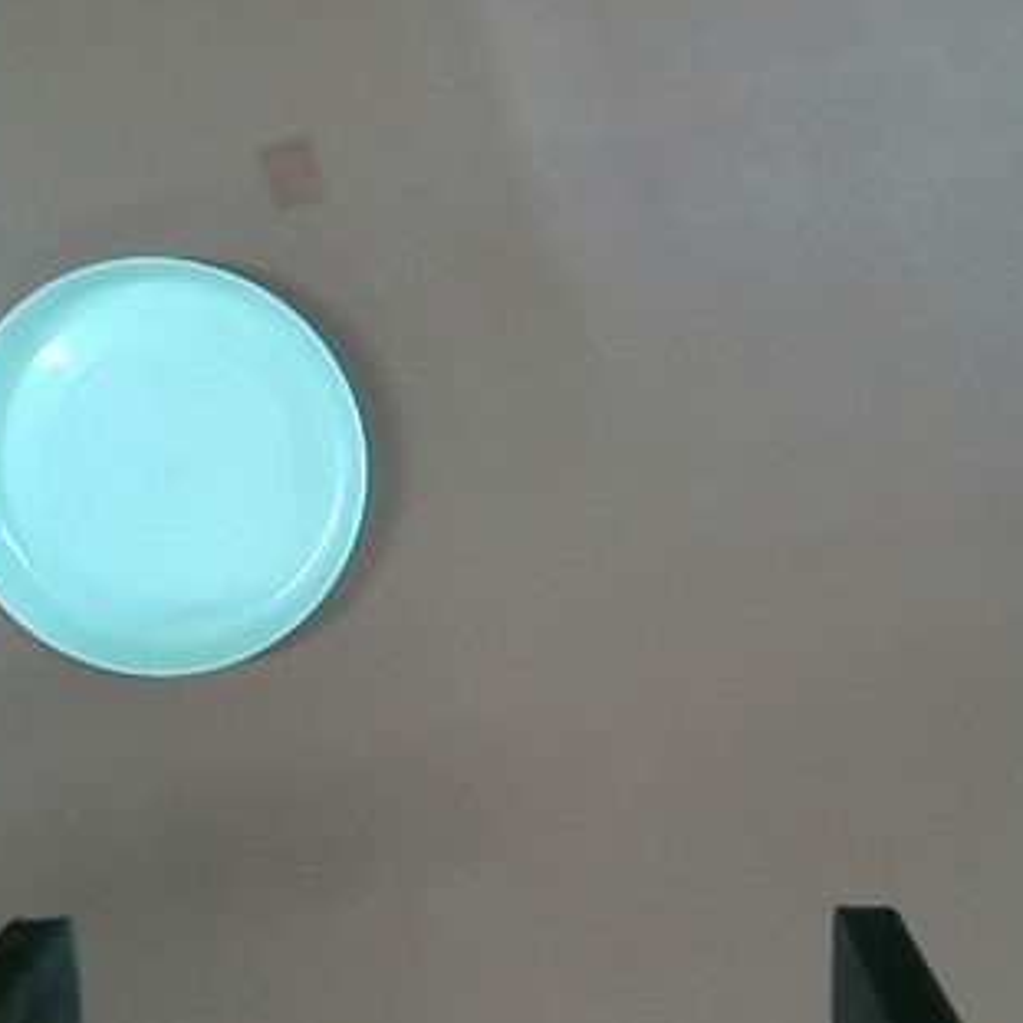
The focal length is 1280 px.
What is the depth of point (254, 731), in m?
0.585
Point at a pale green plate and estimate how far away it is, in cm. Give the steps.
Pixel: (156, 432)
Edge pixels: (7, 318), (305, 615)
Size in pixels = √((305 − 7)² + (615 − 318)²) = 421 px
Actual size ≈ 18.5 cm
Distance from the camera = focal length × actual size ÷ size in pixels = 1280 × 18.5 ÷ 421 = 56.2 cm
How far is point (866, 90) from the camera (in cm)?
56.6
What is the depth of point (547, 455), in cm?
57.7
